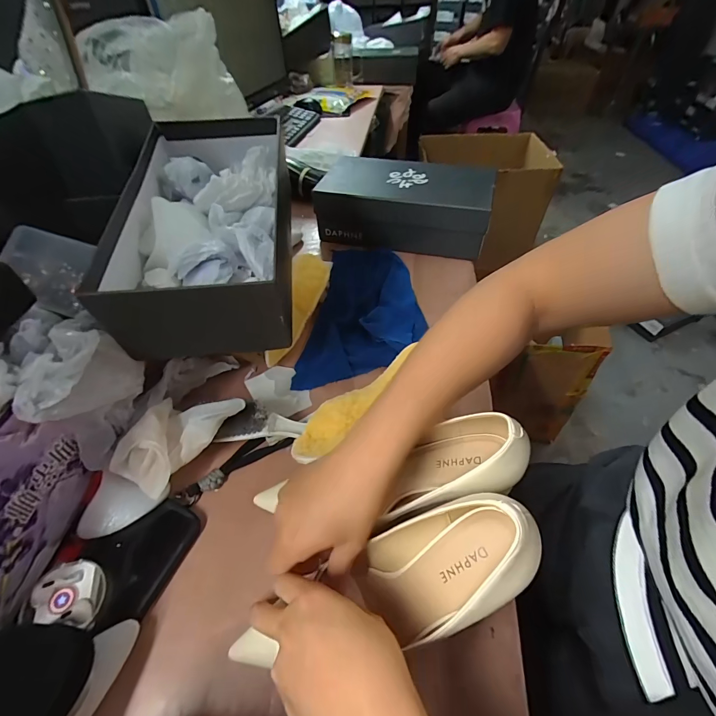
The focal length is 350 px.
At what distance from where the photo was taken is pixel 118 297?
0.913 ft

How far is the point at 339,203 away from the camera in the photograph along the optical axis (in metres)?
0.616

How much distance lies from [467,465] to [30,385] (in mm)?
342

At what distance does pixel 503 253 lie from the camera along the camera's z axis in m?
1.859

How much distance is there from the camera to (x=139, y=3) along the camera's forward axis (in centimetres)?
72.0

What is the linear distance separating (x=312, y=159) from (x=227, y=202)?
526 mm

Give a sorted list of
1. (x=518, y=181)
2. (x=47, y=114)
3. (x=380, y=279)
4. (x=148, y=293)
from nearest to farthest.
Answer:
(x=148, y=293) < (x=47, y=114) < (x=380, y=279) < (x=518, y=181)

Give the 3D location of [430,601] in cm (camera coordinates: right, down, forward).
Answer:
(5.1, 17.3, 25.0)

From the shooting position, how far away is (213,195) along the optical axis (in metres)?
0.403

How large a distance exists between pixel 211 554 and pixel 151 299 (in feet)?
0.783

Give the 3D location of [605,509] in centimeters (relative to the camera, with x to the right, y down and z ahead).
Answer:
(25.1, 15.3, 35.7)

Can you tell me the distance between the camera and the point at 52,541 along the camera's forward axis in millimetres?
318

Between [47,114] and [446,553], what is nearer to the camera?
[446,553]

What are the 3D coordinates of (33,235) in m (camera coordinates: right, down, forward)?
(-0.339, -0.128, 0.367)

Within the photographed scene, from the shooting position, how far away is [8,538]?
0.276m

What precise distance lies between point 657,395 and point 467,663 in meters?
1.516

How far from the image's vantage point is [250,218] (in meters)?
0.390

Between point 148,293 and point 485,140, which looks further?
point 485,140

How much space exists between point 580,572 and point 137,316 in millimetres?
468

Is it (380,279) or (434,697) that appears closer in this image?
(434,697)

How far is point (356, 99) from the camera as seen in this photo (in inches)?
51.13

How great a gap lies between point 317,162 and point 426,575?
34.70 inches

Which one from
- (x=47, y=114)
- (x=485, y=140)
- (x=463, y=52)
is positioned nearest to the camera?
(x=47, y=114)
